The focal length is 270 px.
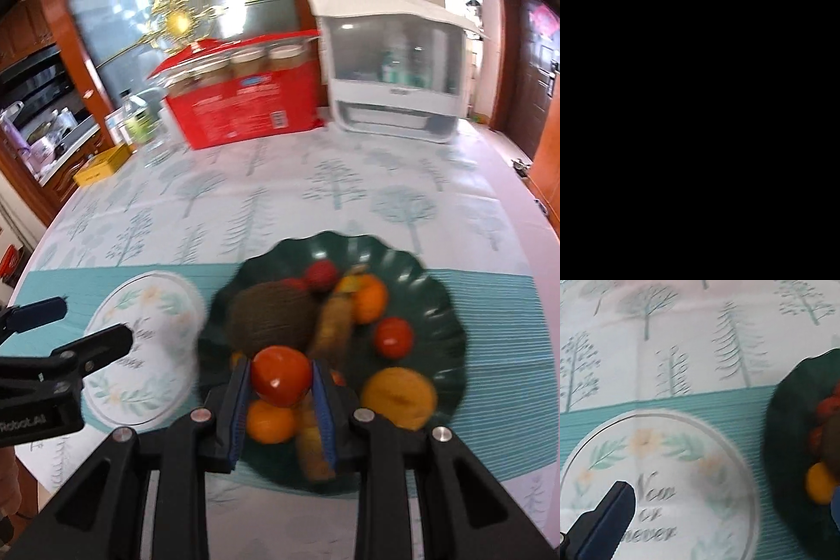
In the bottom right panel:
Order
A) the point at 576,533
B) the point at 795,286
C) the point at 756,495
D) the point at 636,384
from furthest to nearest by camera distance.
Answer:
the point at 795,286 > the point at 636,384 > the point at 756,495 > the point at 576,533

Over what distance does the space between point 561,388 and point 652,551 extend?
21.8cm

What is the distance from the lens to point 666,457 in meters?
0.250

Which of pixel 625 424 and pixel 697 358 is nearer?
pixel 625 424

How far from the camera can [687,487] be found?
0.235m

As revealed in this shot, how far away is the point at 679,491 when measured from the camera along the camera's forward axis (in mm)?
234

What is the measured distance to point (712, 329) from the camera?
319 millimetres

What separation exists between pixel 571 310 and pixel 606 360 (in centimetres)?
15.1

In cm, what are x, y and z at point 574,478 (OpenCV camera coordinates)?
(-13.0, 5.9, 24.6)

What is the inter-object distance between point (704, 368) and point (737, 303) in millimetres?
122

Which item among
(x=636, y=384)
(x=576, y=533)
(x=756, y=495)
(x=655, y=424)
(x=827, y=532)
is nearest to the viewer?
(x=576, y=533)

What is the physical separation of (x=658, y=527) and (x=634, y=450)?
0.259 ft

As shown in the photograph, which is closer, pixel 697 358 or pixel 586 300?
pixel 697 358

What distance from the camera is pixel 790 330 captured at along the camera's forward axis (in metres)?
0.310

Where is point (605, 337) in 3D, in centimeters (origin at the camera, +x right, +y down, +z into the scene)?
(-12.8, -10.9, 32.9)

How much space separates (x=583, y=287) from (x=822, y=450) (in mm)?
447

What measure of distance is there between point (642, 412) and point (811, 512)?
0.190m

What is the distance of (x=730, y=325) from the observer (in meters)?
0.319

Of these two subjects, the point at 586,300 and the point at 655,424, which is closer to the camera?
the point at 655,424

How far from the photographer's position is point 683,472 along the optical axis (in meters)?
0.242

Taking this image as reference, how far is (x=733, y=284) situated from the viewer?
35.9 centimetres

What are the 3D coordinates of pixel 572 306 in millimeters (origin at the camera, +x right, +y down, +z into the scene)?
(-215, -184, 374)

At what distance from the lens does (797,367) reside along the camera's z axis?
250 millimetres
